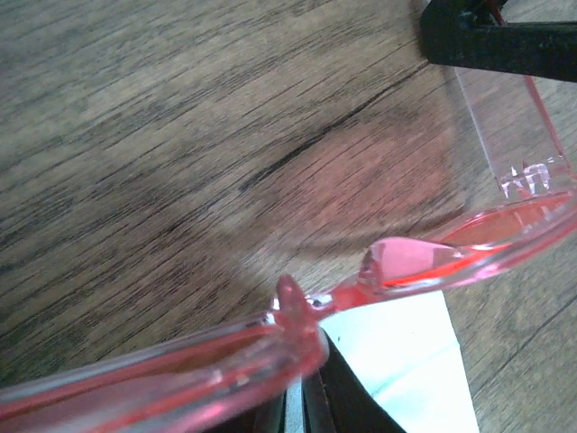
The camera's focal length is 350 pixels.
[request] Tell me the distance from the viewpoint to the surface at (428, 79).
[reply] Around 11.1cm
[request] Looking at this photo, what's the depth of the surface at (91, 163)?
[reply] Around 8.3cm
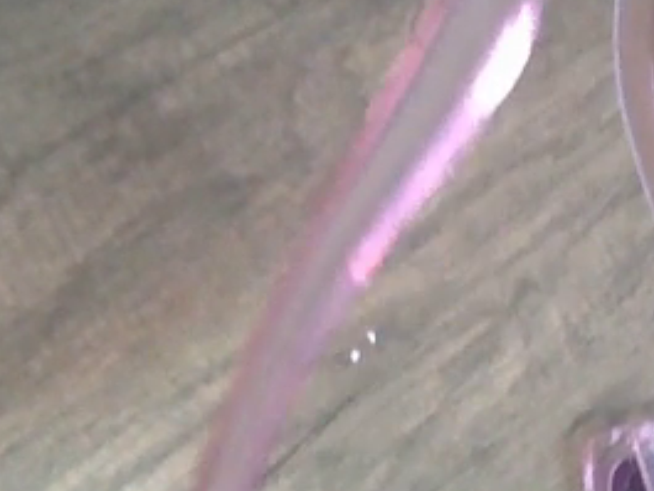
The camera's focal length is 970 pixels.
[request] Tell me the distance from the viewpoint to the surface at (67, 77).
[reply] Around 27.7cm
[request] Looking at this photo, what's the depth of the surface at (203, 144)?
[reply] Around 29.0cm
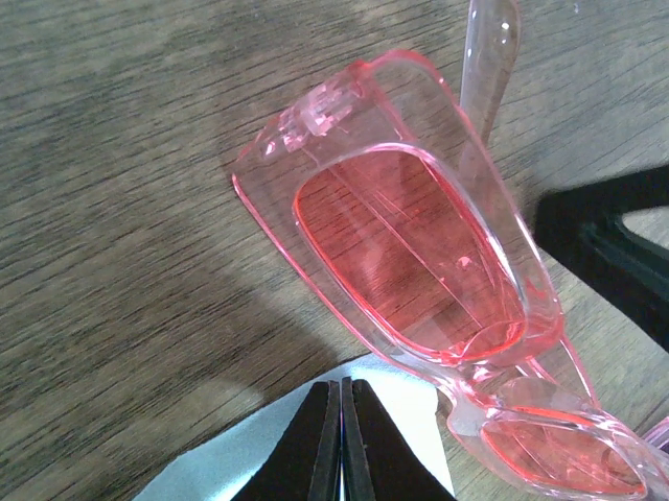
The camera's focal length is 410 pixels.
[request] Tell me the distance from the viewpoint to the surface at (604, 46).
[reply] Around 12.9cm
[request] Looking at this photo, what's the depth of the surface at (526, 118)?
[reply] Around 11.7cm
